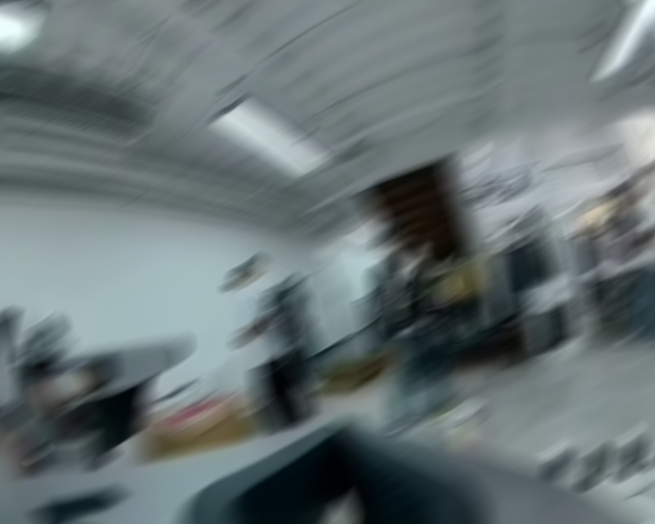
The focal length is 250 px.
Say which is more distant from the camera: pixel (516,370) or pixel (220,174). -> Pixel (220,174).
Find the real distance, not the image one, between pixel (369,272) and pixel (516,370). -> 4.13 metres.
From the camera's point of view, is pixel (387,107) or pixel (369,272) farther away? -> Pixel (369,272).
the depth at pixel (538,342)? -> 1.92 metres.
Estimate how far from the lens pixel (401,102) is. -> 2.26 metres.
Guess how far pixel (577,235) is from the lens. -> 2.25 metres.
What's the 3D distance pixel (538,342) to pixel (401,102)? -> 2.75 metres.
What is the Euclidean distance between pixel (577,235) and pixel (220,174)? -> 4.31 metres.
